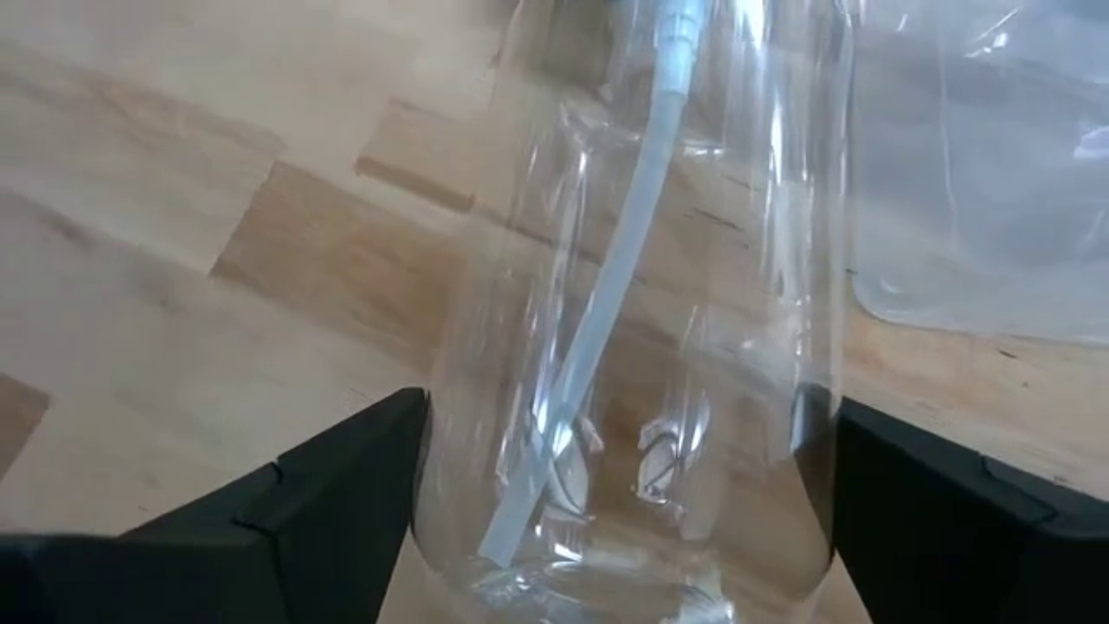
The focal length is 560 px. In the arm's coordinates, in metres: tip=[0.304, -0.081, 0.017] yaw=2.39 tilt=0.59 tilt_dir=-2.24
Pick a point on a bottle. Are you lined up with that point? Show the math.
Bottle: at (626, 493)
Spot straight below the gripper: (614, 413)
Offset right in the picture ≈ 0.003 m
Offset up in the picture ≈ -0.019 m
Picture right, in the arm's axes = (cos(yaw), sin(yaw)) = (cos(2.39), sin(2.39)) = (-0.731, 0.683)
Picture up, in the arm's axes = (-sin(yaw), cos(yaw)) = (-0.683, -0.731)
Move = offset right · picture right + offset up · picture up = 0.003 · (-0.731, 0.683) + (-0.019) · (-0.683, -0.731) = (0.011, 0.016) m
New position = tip + move = (0.304, -0.081) + (0.011, 0.016) = (0.315, -0.065) m
Length of the move = √(0.011² + 0.016²) = 0.019 m
Lined up (within 0.02 m)? 0.019 < 0.02, so yes
